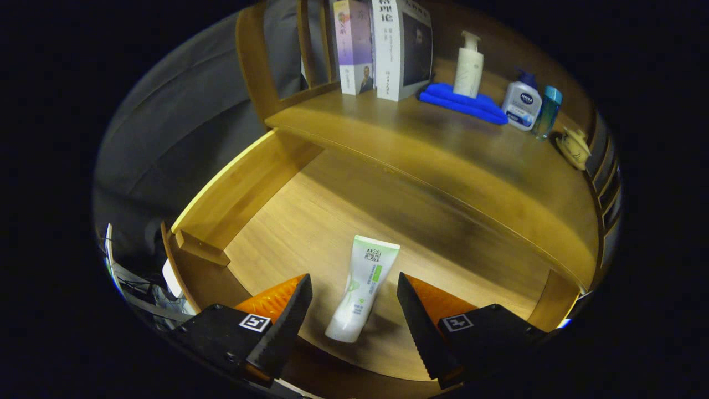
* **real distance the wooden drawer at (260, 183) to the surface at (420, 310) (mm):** 261
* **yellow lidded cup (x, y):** Not in frame
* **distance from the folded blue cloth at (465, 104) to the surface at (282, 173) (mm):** 307
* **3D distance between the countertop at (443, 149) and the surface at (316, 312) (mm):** 240
